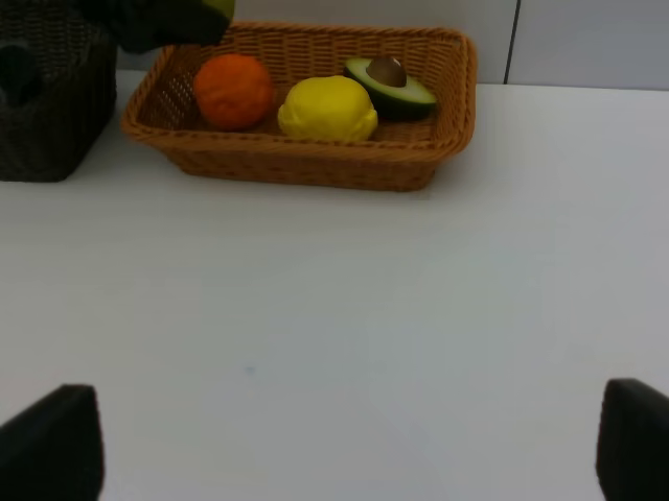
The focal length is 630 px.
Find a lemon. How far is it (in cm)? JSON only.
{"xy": [326, 109], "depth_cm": 53.0}
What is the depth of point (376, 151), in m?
0.490
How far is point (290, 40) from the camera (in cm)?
62.8
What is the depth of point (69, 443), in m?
0.102
